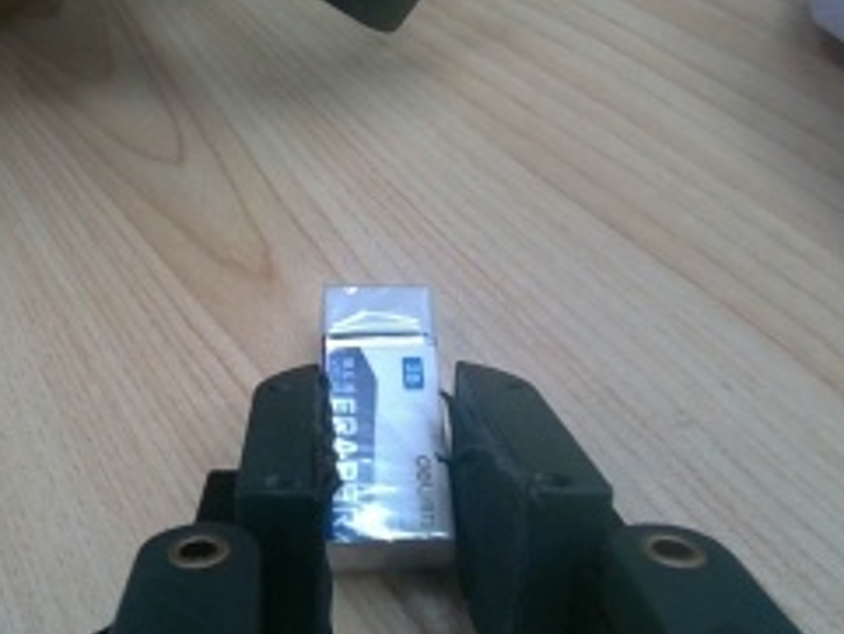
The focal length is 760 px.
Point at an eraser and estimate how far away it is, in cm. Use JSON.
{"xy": [386, 425], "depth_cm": 9.1}
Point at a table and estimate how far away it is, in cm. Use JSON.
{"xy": [19, 317], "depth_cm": 14.3}
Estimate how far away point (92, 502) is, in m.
0.120
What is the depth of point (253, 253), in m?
0.144
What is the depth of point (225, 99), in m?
0.170
